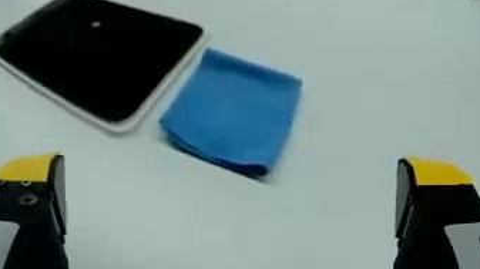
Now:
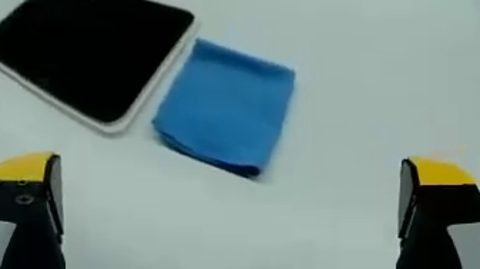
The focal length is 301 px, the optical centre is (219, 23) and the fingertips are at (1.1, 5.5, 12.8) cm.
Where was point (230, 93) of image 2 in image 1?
[237, 98]
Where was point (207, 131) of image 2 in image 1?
[214, 134]
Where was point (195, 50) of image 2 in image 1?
[205, 59]
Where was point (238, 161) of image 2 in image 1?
[245, 161]
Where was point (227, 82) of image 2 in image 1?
[235, 89]
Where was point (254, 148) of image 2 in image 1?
[261, 149]
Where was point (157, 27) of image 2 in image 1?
[166, 39]
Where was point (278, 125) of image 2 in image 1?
[285, 130]
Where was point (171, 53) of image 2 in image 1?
[180, 62]
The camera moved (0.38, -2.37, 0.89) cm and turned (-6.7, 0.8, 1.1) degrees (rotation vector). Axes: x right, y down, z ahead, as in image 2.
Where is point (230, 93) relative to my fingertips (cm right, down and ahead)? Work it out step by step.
Match in image 1: (237, 98)
Lens distortion: small
Without the rotation = (237, 98) rotated by (6.7, -0.8, -1.1) degrees = (234, 61)
Shift in y = 61 - 93 = -32 px
Pixels from centre = 61 - 23 = 38 px
Depth = (focal length × move down - pixels from centre × move ahead) / shift = (301 × (-2.37) - 38 × 0.89) / (-32) = (-713.37 - 33.82) / (-32) = -747.19 / (-32) = 23.3 cm
Right of the camera = (x - centre x) × depth / focal length = (230 - 219) × 23.3 / 301 = 0.9 cm
Down from the camera = (y - centre y) × depth / focal length = (93 - 23) × 23.3 / 301 = 5.4 cm
Offset = (right, down, depth) - fingertips = (0.9, 5.4, 23.3) - (1.1, 5.5, 12.8) = (-0.2, -0.1, 10.5) cm
Between the fingers? no
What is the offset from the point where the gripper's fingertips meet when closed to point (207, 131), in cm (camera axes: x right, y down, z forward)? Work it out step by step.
Match in image 1: (214, 134)
Lens distortion: small
Without the rotation = (214, 134) rotated by (6.7, -0.8, -1.1) degrees = (212, 96)
Shift in y = 96 - 131 = -35 px
Pixels from centre = 96 - 23 = 73 px
Depth = (focal length × move down - pixels from centre × move ahead) / shift = (301 × (-2.37) - 73 × 0.89) / (-35) = (-713.37 - 64.97) / (-35) = -778.34 / (-35) = 22.2 cm
Right of the camera ≈ -0.9 cm
Down from the camera ≈ 8.4 cm
Offset = (right, down, depth) - fingertips = (-0.9, 8.4, 22.2) - (1.1, 5.5, 12.8) = (-2.0, 2.9, 9.4) cm
Between the fingers? no
